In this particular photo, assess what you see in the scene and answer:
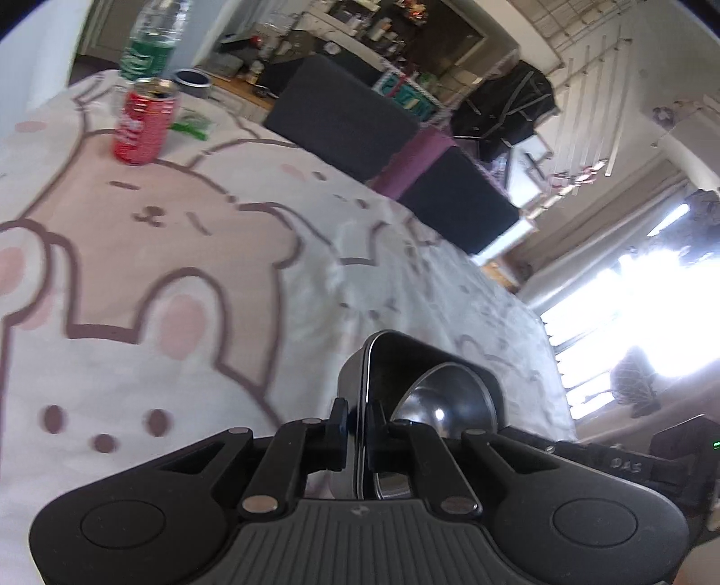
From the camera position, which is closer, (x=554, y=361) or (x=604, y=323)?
(x=554, y=361)

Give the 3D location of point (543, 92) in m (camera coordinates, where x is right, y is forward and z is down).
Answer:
(1.128, 1.437, -1.447)

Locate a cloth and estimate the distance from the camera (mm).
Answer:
[216,251], 321 mm

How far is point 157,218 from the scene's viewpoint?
28.9cm

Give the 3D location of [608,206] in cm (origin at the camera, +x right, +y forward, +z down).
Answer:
(241.7, 243.2, -119.3)

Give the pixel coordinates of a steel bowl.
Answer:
[443,396]

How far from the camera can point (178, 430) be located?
0.221m

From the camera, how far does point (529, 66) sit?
4.355ft

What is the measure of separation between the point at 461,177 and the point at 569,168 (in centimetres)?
161.6

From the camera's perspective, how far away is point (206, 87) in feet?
4.466

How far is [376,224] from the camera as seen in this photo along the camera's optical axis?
1.813ft

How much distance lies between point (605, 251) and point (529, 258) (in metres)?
0.874

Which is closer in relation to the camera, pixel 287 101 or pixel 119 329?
pixel 119 329

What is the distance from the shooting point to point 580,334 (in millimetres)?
2617

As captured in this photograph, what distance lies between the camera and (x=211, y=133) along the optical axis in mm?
405

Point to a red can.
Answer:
(144,121)

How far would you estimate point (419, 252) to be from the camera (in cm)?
60.2

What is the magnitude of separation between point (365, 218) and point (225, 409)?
0.399 m

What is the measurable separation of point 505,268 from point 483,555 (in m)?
3.176

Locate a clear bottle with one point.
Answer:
(152,40)

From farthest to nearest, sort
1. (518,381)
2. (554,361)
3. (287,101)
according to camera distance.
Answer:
1. (554,361)
2. (287,101)
3. (518,381)

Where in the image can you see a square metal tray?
[360, 373]
